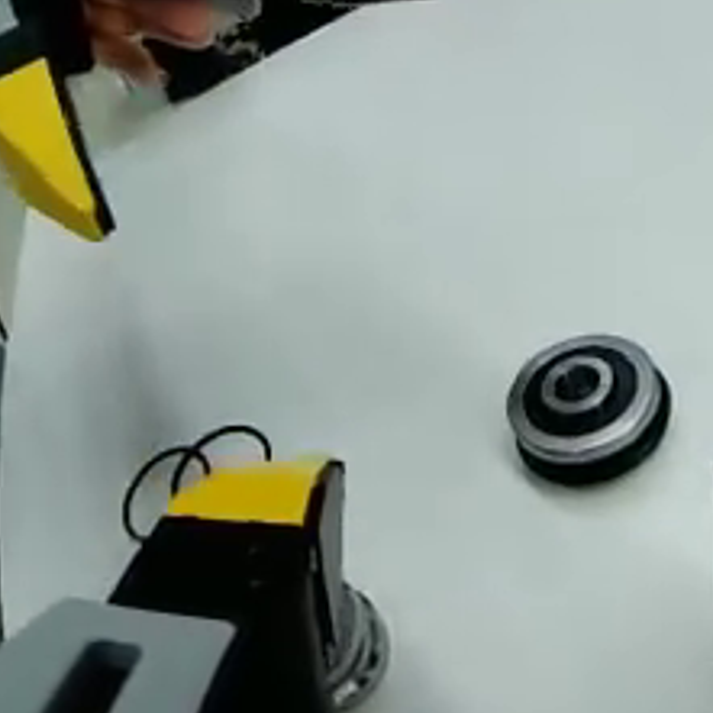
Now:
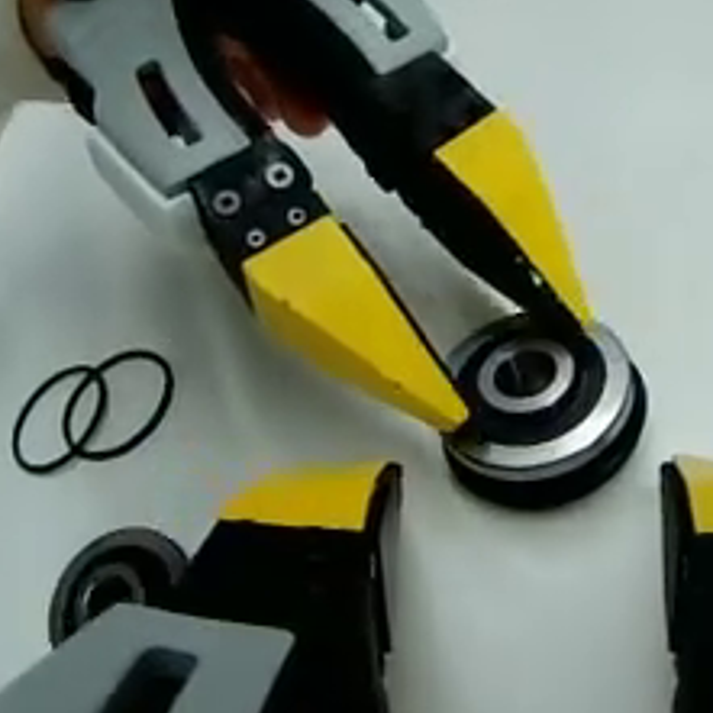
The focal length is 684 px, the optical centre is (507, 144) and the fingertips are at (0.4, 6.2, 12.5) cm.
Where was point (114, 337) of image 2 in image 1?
[201, 417]
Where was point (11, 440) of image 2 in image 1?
[121, 518]
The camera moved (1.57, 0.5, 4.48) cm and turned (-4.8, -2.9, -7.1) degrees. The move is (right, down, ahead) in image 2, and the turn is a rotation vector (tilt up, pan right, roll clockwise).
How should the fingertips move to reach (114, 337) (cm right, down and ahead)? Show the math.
Same point in image 1: (201, 417)
Lens distortion: too large to triangulate
Depth by eye ≈ 20.2 cm
Right of the camera ≈ -13.6 cm
Down from the camera ≈ 6.7 cm
Offset = (right, down, depth) − fingertips = (-13.6, 6.7, 20.2) − (0.4, 6.2, 12.5) = (-14.0, 0.5, 7.7) cm
Between the fingers? no
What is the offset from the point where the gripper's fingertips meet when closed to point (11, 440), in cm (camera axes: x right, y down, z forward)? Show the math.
Same point in image 1: (121, 518)
Lens distortion: too large to triangulate
Depth by eye ≈ 16.4 cm
Right of the camera ≈ -16.2 cm
Down from the camera ≈ 9.7 cm
Offset = (right, down, depth) − fingertips = (-16.2, 9.7, 16.4) − (0.4, 6.2, 12.5) = (-16.6, 3.5, 3.9) cm
Between the fingers? no
